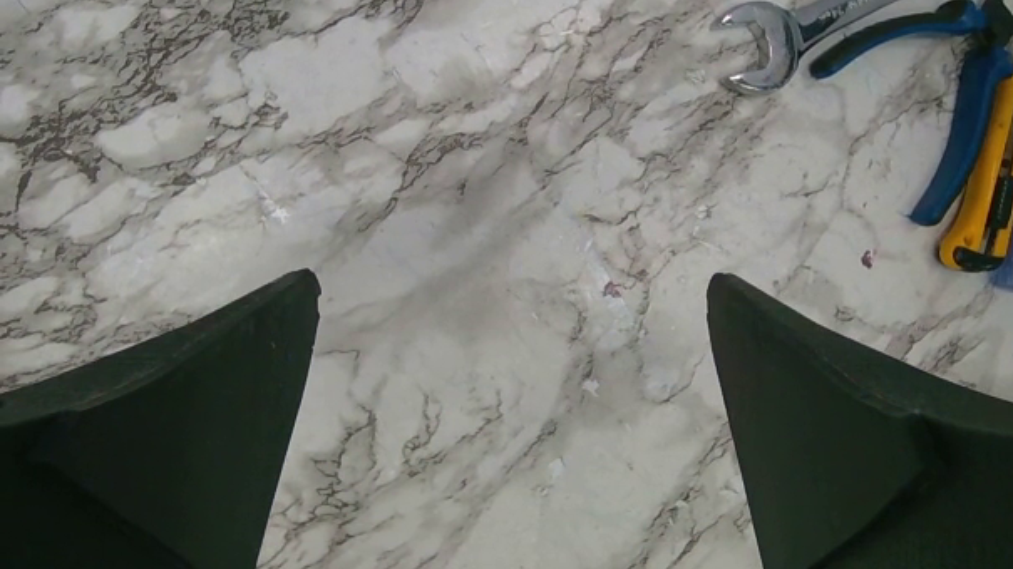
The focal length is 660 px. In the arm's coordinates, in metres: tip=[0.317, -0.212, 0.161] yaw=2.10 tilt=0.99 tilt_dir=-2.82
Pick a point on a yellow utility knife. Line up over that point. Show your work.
Yellow utility knife: pixel (973, 246)
Where the gripper would land: (428, 276)
Gap right in the picture ≈ 0.297 m
Gap up in the picture ≈ 0.013 m
Picture right, in the arm's axes = (cos(yaw), sin(yaw)) = (cos(2.10), sin(2.10)) = (-0.505, 0.863)
Picture up, in the arm's axes = (-sin(yaw), cos(yaw)) = (-0.863, -0.505)
Move = gap right * picture right + gap up * picture up = 0.297 * (-0.505, 0.863) + 0.013 * (-0.863, -0.505) = (-0.161, 0.250) m
Goal = tip + move = (0.317, -0.212) + (-0.161, 0.250) = (0.156, 0.038) m
Length of the move = sqrt((-0.161)^2 + 0.250^2) = 0.297 m
Lined up already (within 0.02 m)? 0.297 >= 0.02, so no
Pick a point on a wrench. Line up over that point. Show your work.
Wrench: pixel (787, 34)
Where the gripper would land: (428, 276)
Gap right in the picture ≈ 0.182 m
Gap up in the picture ≈ 0.123 m
Picture right, in the arm's axes = (cos(yaw), sin(yaw)) = (cos(2.10), sin(2.10)) = (-0.505, 0.863)
Picture up, in the arm's axes = (-sin(yaw), cos(yaw)) = (-0.863, -0.505)
Move = gap right * picture right + gap up * picture up = 0.182 * (-0.505, 0.863) + 0.123 * (-0.863, -0.505) = (-0.198, 0.095) m
Goal = tip + move = (0.317, -0.212) + (-0.198, 0.095) = (0.119, -0.117) m
Length of the move = sqrt((-0.198)^2 + 0.095^2) = 0.220 m
Lined up already (within 0.02 m)? 0.220 >= 0.02, so no
